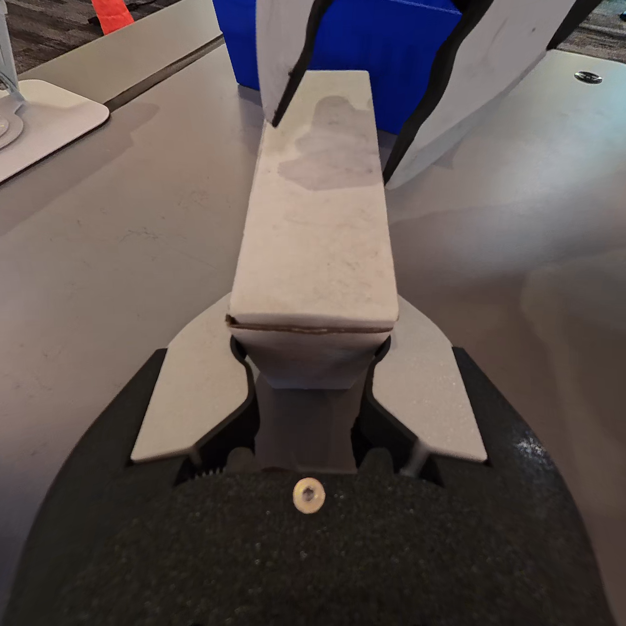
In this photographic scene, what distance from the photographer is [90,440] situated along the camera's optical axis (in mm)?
62

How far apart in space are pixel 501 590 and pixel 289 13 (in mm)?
133

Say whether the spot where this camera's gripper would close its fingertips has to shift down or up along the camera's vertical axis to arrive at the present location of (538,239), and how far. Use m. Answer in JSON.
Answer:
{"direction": "up", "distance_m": 0.056}

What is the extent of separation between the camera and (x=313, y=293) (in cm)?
8.2

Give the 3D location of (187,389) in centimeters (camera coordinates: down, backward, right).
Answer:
(2.2, -7.4, -3.5)

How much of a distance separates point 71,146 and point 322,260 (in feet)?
1.223

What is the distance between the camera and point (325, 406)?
0.168 m

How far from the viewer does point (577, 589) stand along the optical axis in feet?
0.136

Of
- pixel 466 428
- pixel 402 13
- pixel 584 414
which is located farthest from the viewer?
pixel 402 13

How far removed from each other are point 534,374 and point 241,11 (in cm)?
43.8

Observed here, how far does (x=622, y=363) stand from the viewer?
0.183 meters

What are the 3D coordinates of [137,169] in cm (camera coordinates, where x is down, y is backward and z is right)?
(-14.8, -27.1, -18.1)

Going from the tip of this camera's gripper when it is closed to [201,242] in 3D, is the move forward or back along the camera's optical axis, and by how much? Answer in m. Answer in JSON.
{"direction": "forward", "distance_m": 0.086}

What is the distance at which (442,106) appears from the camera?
0.084 m

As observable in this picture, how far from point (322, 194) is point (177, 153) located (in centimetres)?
27.0

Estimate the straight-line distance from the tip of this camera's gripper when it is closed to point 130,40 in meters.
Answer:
0.569

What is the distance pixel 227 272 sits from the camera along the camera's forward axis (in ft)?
0.704

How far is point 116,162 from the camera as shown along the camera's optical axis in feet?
0.904

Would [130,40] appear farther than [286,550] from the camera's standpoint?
Yes

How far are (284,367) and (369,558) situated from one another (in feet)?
0.266

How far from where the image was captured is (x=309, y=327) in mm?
82

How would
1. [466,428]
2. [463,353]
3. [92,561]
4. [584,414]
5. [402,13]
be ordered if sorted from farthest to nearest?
[402,13], [584,414], [463,353], [466,428], [92,561]

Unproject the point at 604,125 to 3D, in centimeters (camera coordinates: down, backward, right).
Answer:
(-22.7, -31.8, 35.4)

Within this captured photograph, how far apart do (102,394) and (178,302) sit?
76mm

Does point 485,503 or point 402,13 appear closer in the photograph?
point 485,503

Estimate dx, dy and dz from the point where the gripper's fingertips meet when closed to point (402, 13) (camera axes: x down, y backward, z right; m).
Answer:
(-0.239, -0.075, 0.076)

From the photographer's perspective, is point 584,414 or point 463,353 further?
point 584,414
